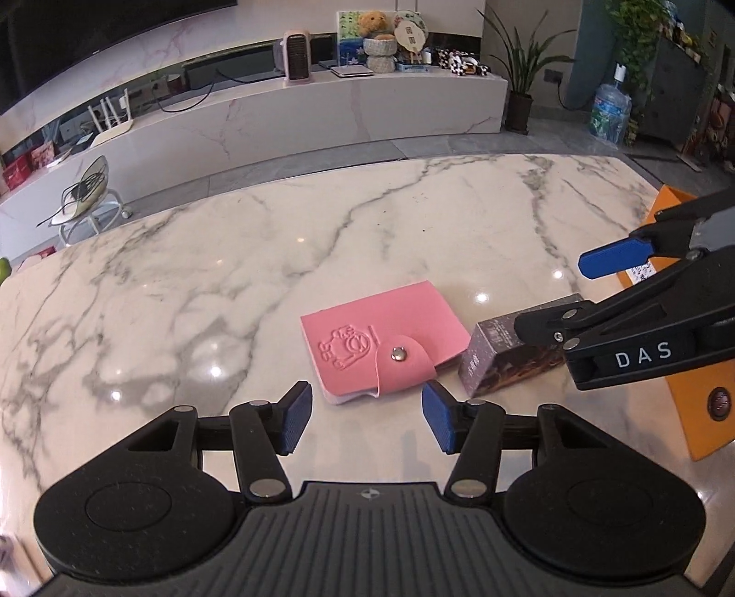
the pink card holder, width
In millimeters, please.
102 mm
